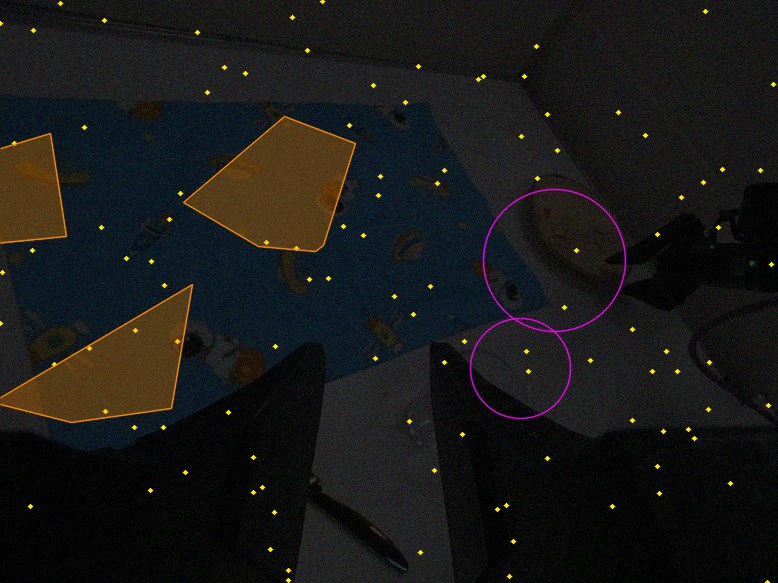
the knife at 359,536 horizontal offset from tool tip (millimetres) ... left by 21
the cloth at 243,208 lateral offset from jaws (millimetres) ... left by 147
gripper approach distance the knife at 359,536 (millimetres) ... 10
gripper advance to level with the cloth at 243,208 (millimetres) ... 301
